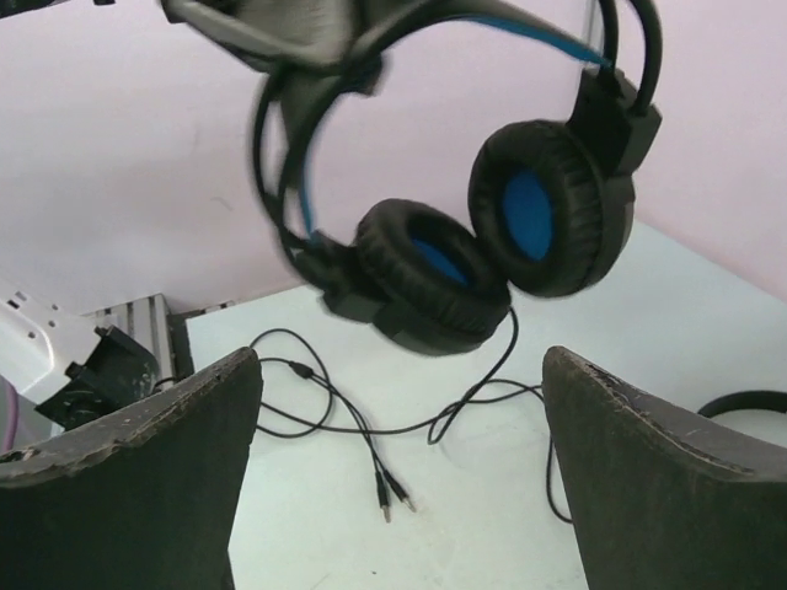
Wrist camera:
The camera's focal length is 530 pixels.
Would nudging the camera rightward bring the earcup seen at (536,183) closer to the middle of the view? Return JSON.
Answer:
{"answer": "yes"}
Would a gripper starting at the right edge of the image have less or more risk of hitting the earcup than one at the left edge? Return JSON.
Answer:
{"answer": "more"}
